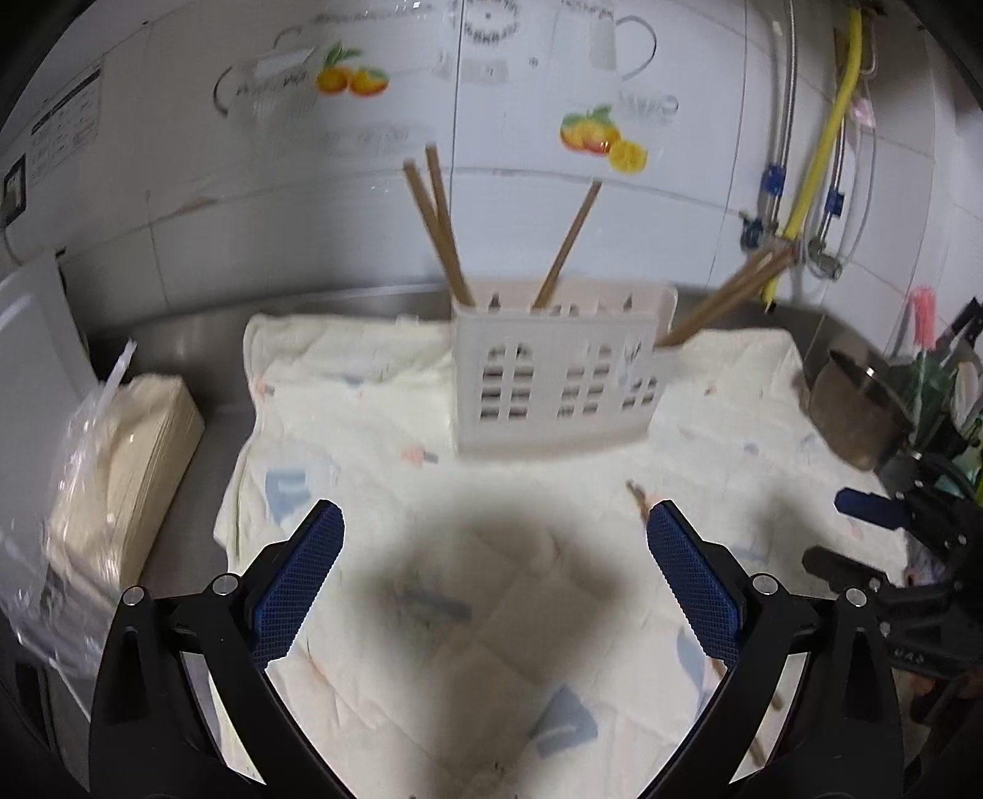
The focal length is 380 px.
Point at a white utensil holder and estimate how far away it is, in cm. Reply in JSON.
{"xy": [568, 375], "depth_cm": 27.7}
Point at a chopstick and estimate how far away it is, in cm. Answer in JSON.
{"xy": [547, 287], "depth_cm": 27.1}
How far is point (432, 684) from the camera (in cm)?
17.4
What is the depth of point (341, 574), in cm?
22.6
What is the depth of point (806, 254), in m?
0.38
